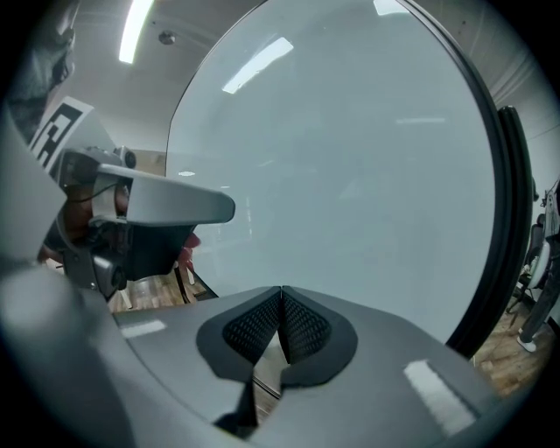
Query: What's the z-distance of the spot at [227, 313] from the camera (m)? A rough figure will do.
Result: Somewhere near 0.06 m.
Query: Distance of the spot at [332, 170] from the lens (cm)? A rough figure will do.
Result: Somewhere near 10 cm.
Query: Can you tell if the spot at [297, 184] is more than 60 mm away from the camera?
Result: Yes.
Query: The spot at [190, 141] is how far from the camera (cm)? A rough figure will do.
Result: Looks like 32 cm.
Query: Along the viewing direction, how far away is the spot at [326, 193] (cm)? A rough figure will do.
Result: It's about 11 cm away.
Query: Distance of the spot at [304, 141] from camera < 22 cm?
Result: Yes.
